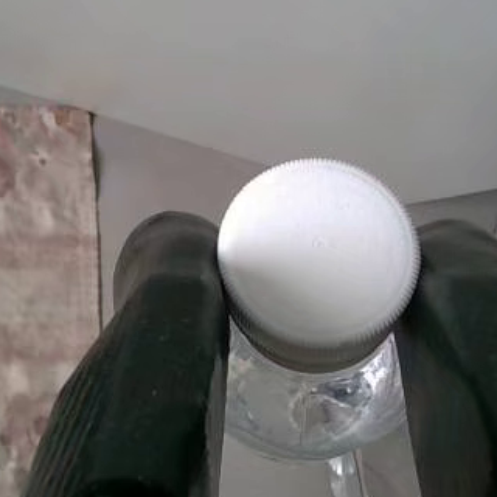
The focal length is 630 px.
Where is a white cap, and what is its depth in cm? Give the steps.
Position in the image: (319, 260)
Edge pixels: (291, 162), (350, 364)
Size in the image = sqrt((350 - 291)^2 + (364 - 162)^2) = 210 px
Real size: about 2.9 cm
Distance = focal length * real size / size in the image = 630 * 2.9 / 210 = 8.7 cm
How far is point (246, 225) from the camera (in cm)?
8.5
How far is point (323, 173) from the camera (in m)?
0.09
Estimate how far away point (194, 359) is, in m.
0.06
